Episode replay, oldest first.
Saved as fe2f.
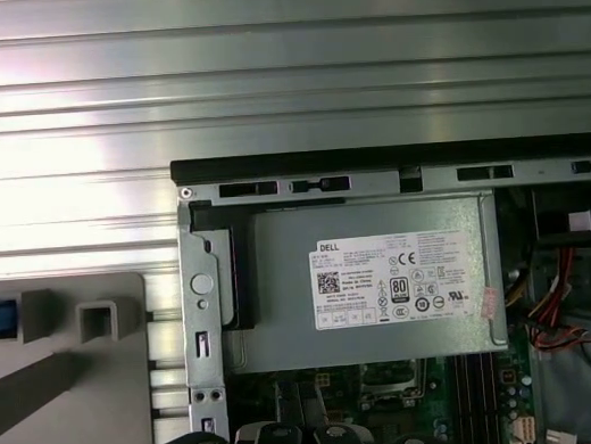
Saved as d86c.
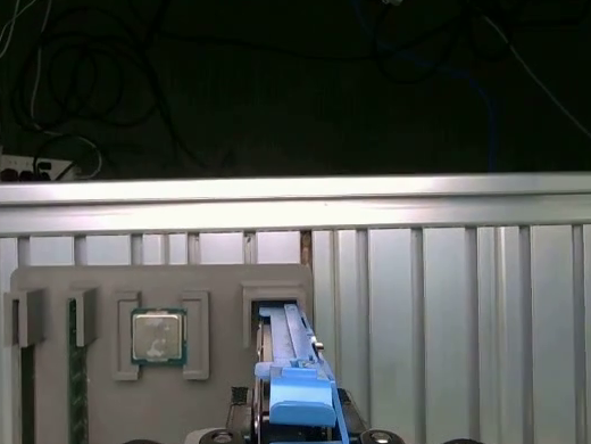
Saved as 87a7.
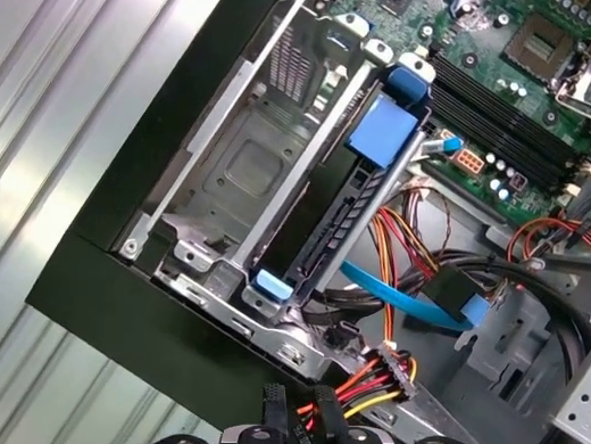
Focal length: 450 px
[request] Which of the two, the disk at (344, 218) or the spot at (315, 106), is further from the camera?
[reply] The spot at (315, 106).
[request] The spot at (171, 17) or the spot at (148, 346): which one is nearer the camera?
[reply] The spot at (148, 346).
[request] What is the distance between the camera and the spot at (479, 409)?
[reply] 302 millimetres.
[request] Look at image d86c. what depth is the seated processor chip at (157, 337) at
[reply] 290 millimetres.
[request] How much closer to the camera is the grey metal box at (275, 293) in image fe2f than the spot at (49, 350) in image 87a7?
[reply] 129 millimetres.
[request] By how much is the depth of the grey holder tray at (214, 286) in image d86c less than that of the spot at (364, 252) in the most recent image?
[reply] 47 millimetres.
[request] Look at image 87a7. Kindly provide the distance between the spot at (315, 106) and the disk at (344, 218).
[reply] 141 millimetres.
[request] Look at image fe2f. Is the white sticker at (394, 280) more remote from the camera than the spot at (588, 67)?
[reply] No.
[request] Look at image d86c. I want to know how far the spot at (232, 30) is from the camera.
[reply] 1129 millimetres.
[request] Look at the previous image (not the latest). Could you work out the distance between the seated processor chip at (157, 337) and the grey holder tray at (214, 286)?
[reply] 50 millimetres.
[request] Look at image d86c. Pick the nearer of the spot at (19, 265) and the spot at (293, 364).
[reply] The spot at (293, 364).
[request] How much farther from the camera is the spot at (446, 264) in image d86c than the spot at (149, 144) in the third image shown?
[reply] 154 millimetres.
